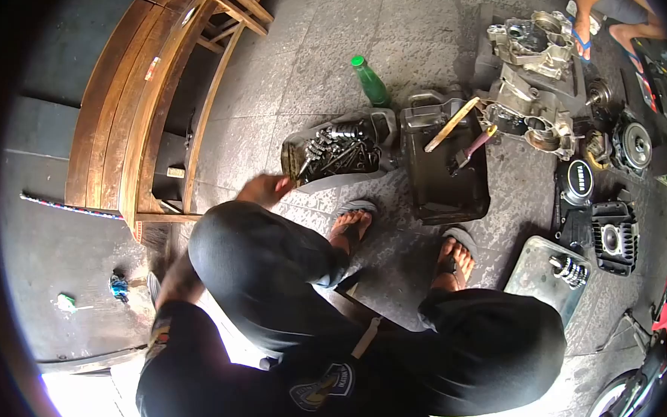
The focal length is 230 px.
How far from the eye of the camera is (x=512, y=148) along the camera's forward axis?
0.452 meters

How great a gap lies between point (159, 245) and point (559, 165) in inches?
67.60

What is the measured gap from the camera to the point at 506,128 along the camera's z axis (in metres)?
0.440

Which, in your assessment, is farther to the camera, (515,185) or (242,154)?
(242,154)

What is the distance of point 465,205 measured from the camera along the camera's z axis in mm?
499

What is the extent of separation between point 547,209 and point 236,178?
1027mm

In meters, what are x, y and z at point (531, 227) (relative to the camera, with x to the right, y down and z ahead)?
(0.497, 0.053, 0.425)

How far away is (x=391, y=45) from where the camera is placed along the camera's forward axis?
595 mm

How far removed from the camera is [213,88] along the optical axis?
28.40 inches

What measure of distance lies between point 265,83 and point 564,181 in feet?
3.479

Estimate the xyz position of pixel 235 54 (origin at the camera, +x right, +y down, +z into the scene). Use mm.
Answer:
(-529, -784, 918)

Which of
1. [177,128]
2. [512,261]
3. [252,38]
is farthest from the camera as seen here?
[177,128]

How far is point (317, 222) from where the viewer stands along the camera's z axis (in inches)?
26.85

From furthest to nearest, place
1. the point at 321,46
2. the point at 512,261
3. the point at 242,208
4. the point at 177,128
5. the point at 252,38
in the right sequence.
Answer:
the point at 177,128 > the point at 252,38 > the point at 321,46 > the point at 512,261 > the point at 242,208

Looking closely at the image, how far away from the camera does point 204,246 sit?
0.199 m

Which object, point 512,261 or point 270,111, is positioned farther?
point 270,111

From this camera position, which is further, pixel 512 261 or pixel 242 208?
pixel 512 261

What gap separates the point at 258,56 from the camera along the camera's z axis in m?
0.845

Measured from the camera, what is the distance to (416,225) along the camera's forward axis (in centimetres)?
55.8

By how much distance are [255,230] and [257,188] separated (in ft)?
0.651

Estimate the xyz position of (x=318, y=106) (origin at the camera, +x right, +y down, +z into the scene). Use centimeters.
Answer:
(-5.4, -32.5, 69.3)

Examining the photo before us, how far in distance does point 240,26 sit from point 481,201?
111.2 cm

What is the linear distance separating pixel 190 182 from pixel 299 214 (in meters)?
0.445
